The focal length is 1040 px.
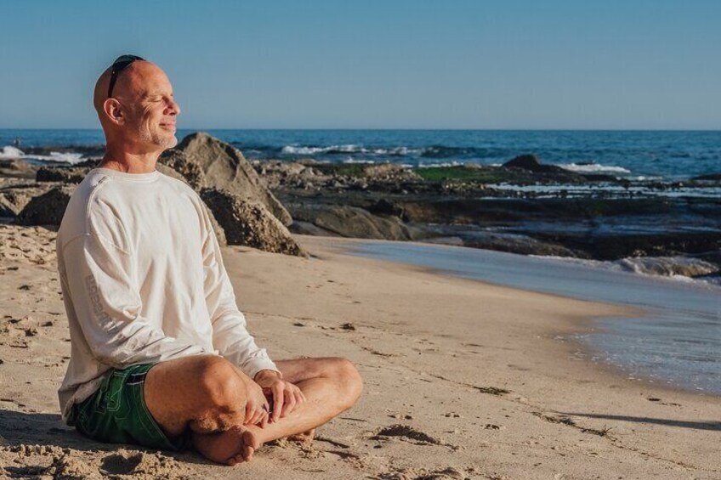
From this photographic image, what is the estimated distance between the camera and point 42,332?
6.26 meters

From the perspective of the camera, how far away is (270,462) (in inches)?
155

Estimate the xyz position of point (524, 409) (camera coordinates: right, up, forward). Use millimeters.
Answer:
(883, -913, 5598)

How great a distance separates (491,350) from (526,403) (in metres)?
1.86

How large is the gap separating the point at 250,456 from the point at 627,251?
49.4 feet

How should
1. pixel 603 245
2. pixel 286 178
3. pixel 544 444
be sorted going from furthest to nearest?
pixel 286 178, pixel 603 245, pixel 544 444

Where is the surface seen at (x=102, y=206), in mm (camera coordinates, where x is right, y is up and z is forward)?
(-931, 123, 3740)

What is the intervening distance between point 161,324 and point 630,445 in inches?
93.2

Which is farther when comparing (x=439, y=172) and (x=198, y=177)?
(x=439, y=172)

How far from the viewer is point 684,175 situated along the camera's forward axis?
42906 mm

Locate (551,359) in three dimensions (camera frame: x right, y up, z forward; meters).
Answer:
(1.39, -0.87, 7.57)

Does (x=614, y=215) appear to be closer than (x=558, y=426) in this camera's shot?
No

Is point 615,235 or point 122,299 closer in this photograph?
point 122,299

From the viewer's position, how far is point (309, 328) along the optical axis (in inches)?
304

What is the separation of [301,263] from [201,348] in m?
7.74

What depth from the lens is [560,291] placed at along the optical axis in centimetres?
1227

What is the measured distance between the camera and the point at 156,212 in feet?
12.7

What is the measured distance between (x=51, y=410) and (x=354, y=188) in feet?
78.0

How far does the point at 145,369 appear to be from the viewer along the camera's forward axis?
3.74 metres

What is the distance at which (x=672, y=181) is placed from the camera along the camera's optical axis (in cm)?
3691

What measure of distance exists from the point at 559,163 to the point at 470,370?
5025cm

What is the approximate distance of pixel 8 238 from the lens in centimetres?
1002

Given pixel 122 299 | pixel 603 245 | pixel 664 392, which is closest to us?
pixel 122 299
